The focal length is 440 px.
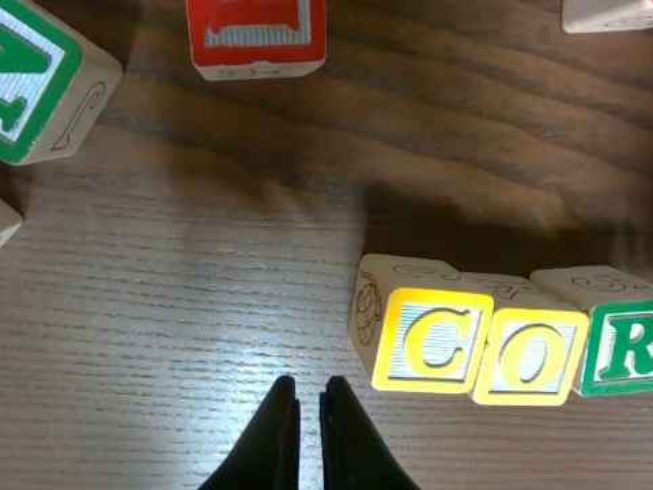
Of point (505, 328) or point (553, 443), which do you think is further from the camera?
point (553, 443)

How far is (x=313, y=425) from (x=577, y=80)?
0.141m

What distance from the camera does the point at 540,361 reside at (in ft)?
0.417

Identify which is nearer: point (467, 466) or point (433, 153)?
point (433, 153)

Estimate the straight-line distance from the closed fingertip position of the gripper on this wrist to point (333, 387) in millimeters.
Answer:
12

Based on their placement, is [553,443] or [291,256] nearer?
[291,256]

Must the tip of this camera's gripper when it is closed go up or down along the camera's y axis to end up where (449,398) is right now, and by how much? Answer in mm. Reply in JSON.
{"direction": "down", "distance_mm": 22}

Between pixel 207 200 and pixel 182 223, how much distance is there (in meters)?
0.010

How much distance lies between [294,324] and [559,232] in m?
0.094

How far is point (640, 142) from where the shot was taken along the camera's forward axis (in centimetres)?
14.8

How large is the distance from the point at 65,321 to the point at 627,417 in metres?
0.209

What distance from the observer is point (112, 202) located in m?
0.124

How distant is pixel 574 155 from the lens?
0.145m

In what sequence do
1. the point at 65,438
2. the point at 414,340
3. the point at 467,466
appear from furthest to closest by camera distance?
the point at 467,466, the point at 65,438, the point at 414,340

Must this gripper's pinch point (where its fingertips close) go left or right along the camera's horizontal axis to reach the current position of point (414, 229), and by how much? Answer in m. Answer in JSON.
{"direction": "right", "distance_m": 0.033}

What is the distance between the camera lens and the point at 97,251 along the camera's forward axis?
0.126 metres

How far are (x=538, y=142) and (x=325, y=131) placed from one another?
0.068m

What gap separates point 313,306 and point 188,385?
4.9 cm

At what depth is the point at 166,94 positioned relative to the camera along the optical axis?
0.391ft

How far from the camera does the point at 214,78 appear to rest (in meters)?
0.111

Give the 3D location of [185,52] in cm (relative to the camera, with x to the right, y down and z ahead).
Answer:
(-3.8, -5.2, 11.7)

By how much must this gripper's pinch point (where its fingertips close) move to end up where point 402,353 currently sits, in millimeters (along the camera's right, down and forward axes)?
(25, -5, 23)

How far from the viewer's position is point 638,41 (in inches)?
5.47

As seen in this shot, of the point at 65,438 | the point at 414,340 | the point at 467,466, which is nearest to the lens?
the point at 414,340

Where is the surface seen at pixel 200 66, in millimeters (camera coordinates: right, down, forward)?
(-27, -38, 92)

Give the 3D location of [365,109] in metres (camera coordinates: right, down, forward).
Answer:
(0.011, -0.040, 0.130)

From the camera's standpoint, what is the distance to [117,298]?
0.131 m
